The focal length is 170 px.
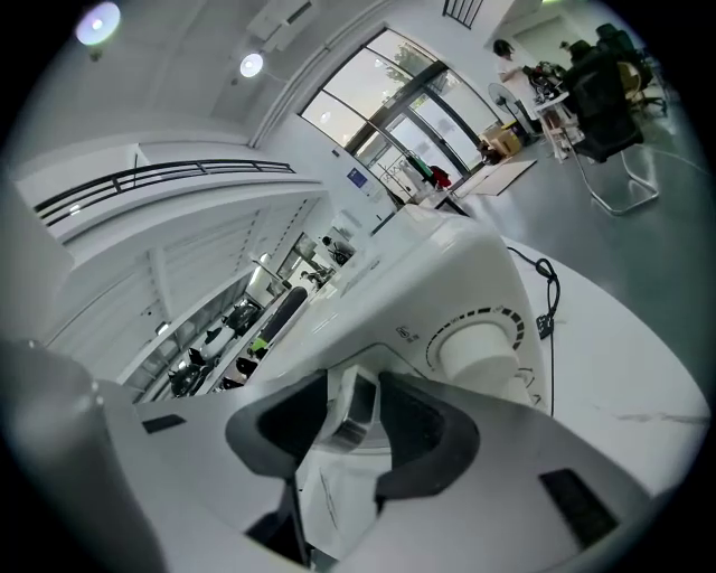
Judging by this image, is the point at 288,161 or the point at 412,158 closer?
the point at 412,158

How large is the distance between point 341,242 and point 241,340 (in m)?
3.35

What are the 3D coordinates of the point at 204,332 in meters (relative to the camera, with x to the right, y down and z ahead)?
(-1.510, 0.438, 1.325)

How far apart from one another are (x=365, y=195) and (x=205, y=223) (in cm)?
346.6

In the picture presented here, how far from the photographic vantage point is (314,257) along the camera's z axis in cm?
539.9

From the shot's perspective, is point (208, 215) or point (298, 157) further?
point (298, 157)

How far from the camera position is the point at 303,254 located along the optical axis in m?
5.42

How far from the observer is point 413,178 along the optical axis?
3387 mm

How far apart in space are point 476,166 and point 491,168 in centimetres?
59.0

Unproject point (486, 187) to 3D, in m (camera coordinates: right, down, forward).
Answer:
(2.384, -1.854, 2.338)

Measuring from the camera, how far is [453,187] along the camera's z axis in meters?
3.49

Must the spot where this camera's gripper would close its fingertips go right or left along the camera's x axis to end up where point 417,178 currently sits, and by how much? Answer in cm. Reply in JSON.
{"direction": "right", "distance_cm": 144.9}

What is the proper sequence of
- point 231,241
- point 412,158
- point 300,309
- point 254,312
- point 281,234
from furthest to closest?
point 281,234
point 412,158
point 231,241
point 254,312
point 300,309

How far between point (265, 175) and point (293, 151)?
224.2 centimetres

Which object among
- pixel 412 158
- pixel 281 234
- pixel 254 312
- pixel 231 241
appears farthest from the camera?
pixel 281 234

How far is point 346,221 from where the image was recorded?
160.87 inches

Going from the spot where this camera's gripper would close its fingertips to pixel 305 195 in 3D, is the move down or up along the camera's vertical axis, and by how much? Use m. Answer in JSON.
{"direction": "up", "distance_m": 2.064}

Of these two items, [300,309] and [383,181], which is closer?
[300,309]

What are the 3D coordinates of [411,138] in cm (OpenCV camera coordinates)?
(134.2, -362.4, 313.5)

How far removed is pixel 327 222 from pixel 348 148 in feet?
6.56

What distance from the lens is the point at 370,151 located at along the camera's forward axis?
345.4cm

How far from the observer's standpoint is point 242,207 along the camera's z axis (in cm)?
181.4

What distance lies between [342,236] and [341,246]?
45.8cm

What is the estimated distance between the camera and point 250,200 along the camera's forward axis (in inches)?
72.75

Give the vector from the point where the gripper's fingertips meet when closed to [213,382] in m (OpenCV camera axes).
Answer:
(-0.873, 0.524, 0.673)

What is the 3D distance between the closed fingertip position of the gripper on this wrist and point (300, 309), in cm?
22.2

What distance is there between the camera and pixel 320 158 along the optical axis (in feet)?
11.69
